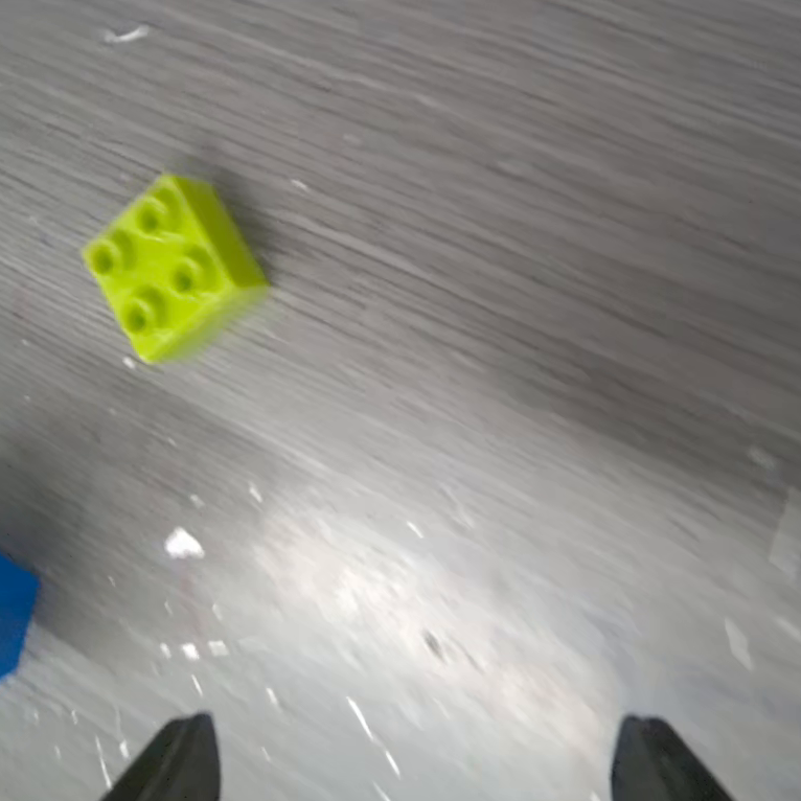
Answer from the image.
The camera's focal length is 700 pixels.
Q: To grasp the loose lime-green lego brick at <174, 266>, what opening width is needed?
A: 37 mm
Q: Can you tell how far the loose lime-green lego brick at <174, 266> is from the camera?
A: 172 mm
